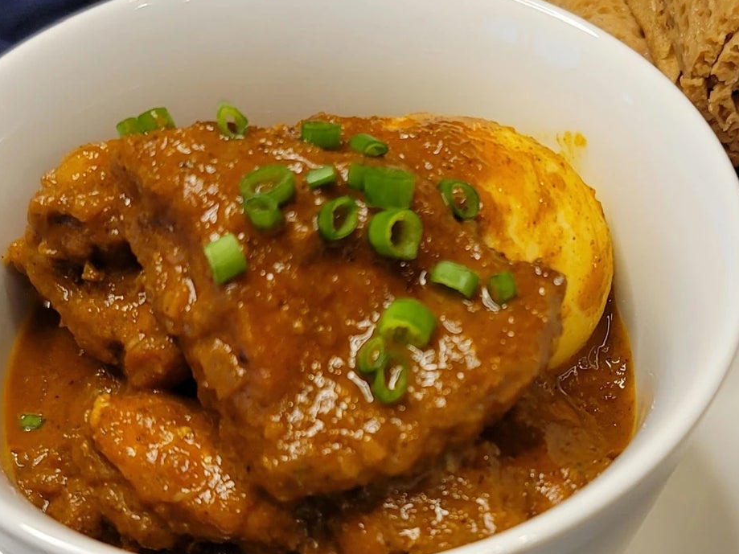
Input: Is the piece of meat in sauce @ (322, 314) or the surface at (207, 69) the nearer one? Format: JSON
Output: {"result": "piece of meat in sauce @ (322, 314)"}
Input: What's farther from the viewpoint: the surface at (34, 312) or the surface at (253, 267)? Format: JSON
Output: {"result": "surface at (34, 312)"}
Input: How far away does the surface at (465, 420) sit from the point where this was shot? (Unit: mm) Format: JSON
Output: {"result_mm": 297}
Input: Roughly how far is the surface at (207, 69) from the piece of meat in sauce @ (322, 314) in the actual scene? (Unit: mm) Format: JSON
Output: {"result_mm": 91}
